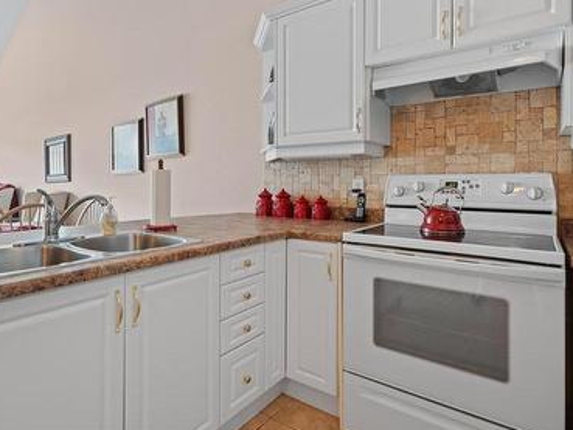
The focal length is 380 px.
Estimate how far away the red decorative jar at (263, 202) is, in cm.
253.1
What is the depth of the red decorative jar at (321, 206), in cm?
230.7
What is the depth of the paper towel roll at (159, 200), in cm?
184.9
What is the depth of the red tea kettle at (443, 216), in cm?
159.3
